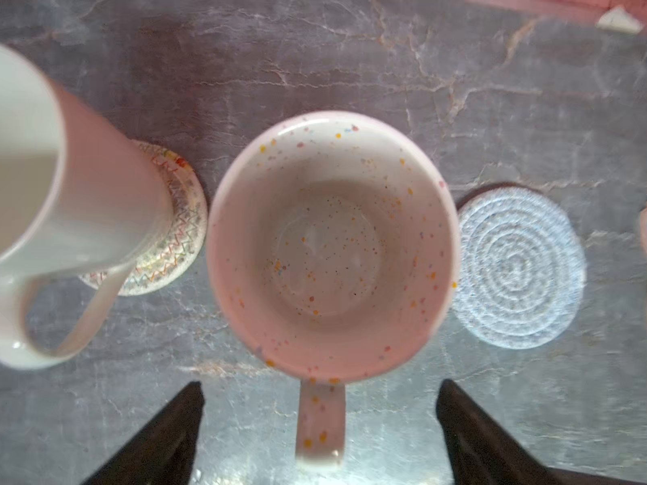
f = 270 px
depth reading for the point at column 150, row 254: 191 mm
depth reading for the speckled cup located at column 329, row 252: 188 mm
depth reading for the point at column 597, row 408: 198 mm
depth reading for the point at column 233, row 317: 93 mm
